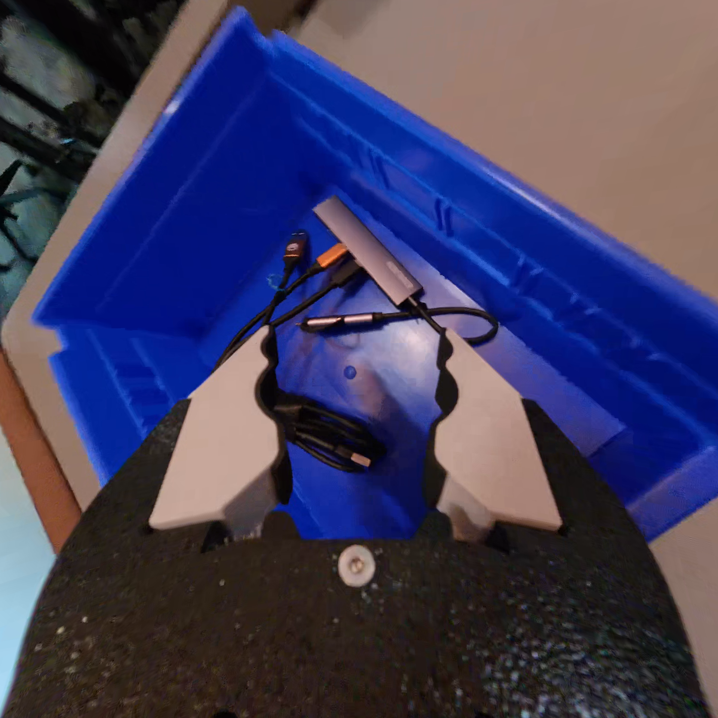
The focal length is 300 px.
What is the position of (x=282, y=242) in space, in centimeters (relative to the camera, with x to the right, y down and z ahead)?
(-6.3, -9.7, 25.1)

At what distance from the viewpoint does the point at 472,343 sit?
0.612 ft

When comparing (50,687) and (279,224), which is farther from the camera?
(279,224)

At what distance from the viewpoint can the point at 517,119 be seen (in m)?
0.196

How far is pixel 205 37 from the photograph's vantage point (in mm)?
315

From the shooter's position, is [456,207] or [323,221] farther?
[323,221]

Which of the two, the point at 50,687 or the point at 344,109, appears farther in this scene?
the point at 344,109

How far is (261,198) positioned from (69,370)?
0.543 feet

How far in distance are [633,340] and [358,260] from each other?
0.506ft

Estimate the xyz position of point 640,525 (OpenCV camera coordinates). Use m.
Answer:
(0.109, 0.065, 0.116)

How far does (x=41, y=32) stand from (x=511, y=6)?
61.7 centimetres

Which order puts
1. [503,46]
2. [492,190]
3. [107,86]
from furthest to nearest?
[107,86] > [503,46] > [492,190]

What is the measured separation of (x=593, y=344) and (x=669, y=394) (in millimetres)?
29

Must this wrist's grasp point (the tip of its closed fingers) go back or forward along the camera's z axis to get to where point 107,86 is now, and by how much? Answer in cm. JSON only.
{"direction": "forward", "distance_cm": 33.0}

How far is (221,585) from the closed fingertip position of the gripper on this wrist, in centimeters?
11.8

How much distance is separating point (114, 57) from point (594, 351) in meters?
0.751

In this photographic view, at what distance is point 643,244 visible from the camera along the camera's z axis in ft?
0.543

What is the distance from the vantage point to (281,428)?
81 mm

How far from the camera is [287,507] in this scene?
0.207m

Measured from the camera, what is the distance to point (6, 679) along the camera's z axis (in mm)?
294

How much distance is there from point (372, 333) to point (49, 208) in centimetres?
255.2

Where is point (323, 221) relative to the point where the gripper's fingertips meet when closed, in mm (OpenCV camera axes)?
(-26, -87, 69)

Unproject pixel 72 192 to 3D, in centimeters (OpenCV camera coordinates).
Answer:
(-161.6, -94.1, 169.8)

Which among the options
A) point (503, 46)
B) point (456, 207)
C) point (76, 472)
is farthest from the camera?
point (76, 472)

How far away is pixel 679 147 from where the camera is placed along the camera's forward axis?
16.4 cm

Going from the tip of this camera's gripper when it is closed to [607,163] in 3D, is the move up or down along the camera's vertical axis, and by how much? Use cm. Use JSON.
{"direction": "up", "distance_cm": 9.9}

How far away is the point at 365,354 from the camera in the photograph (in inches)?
8.46
